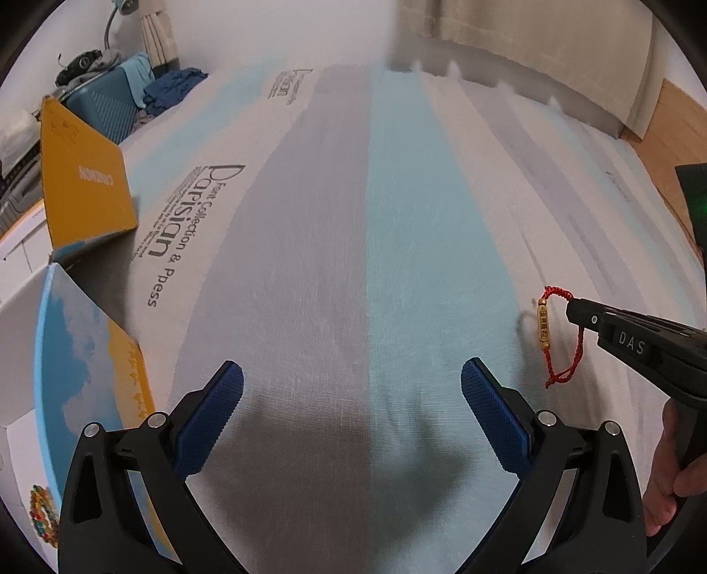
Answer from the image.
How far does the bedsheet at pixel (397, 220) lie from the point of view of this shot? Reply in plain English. The camera is separated from the bedsheet at pixel (397, 220) by 290 mm.
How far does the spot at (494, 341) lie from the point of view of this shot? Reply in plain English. The camera is separated from the spot at (494, 341) by 202 mm.
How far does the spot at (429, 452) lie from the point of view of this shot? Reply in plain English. The camera is separated from the spot at (429, 452) by 155 mm.
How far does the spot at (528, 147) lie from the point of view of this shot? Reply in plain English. The camera is separated from the spot at (528, 147) by 481 mm.
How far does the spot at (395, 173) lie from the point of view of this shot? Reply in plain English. The camera is separated from the spot at (395, 173) by 352 mm.
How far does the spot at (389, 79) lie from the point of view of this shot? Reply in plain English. The camera is separated from the spot at (389, 79) by 643 mm.
